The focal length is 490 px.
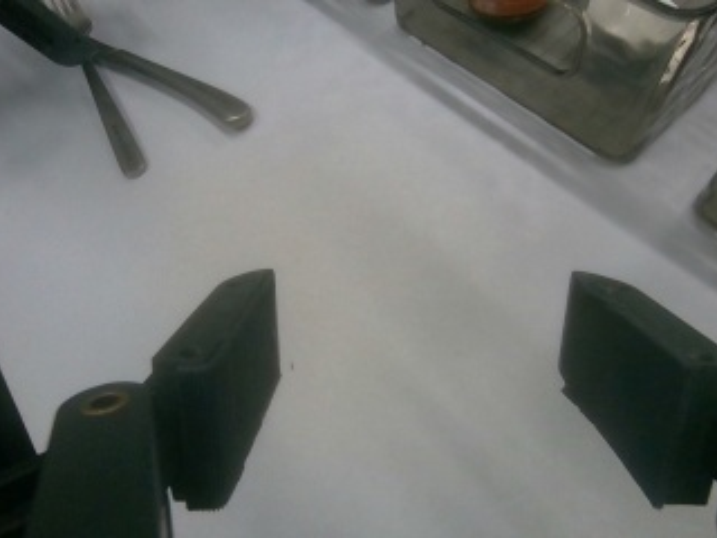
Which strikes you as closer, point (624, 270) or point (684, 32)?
point (684, 32)

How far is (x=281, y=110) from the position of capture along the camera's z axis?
26.0 centimetres

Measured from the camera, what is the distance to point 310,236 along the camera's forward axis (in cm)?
22.4

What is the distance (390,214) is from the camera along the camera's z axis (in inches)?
8.71

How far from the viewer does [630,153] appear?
0.203 meters

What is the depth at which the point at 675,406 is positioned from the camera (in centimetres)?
6.8

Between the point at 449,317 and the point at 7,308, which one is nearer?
the point at 449,317

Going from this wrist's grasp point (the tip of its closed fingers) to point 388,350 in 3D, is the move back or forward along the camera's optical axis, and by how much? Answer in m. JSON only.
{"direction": "forward", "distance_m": 0.082}

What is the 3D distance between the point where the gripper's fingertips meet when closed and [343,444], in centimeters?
9.3

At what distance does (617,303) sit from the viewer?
3.27 inches

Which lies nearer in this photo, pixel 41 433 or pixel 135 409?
pixel 135 409

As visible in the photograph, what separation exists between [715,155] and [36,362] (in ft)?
1.024

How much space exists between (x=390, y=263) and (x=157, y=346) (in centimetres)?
10.7

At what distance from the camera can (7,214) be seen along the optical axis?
26.3 cm

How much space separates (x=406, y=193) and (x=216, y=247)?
0.303 feet

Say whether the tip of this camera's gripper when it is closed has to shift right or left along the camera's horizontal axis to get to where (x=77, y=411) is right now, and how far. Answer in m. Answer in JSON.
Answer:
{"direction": "left", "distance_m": 0.050}

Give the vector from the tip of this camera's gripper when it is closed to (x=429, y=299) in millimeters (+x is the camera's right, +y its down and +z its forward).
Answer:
(16, 4, 89)

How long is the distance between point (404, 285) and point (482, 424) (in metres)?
0.063

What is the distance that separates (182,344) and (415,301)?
137 millimetres

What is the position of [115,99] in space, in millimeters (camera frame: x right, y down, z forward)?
(-141, -99, 287)

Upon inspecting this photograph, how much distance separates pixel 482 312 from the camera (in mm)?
194

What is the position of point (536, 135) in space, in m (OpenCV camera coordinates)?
(0.084, -0.063, 0.225)

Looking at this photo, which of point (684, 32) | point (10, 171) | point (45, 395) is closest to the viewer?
point (684, 32)

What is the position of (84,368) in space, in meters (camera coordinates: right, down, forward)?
(-0.120, 0.044, 0.215)

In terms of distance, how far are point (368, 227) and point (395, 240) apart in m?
0.014

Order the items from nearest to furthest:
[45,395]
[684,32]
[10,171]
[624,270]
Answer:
[684,32] → [624,270] → [45,395] → [10,171]

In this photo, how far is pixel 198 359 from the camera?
69 millimetres
